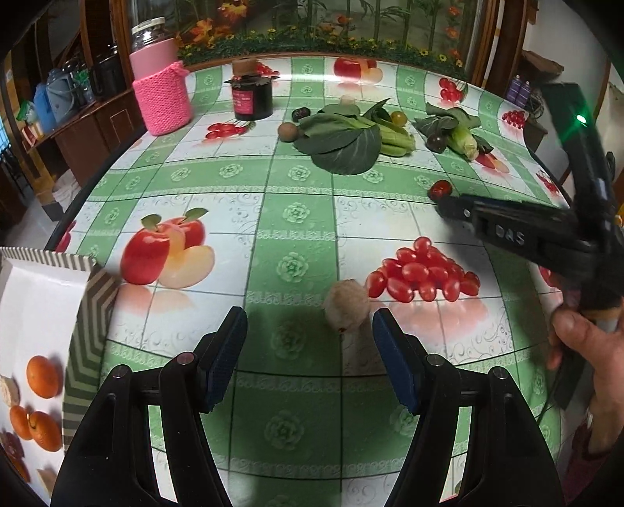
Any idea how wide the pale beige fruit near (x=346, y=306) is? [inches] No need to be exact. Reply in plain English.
The real width of the pale beige fruit near (x=346, y=306) is roughly 1 inch.
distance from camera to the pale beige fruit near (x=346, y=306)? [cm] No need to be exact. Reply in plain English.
The camera sees the pale beige fruit near (x=346, y=306) at a depth of 12 centimeters.
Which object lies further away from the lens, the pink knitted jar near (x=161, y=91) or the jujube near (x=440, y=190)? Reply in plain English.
Comparing the jujube near (x=440, y=190) and the pink knitted jar near (x=161, y=91), the more distant object is the pink knitted jar.
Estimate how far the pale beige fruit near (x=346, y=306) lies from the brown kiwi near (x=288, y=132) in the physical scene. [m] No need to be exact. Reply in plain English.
Measured point to point, the brown kiwi near (x=288, y=132) and the pale beige fruit near (x=346, y=306) are 0.20 meters apart.
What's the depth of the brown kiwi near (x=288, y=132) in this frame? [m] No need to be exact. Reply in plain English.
Relative to the camera, the brown kiwi near (x=288, y=132) sits at a depth of 0.24 meters.
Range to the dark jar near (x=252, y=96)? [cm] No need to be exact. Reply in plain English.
The depth of the dark jar near (x=252, y=96) is 26 centimeters.
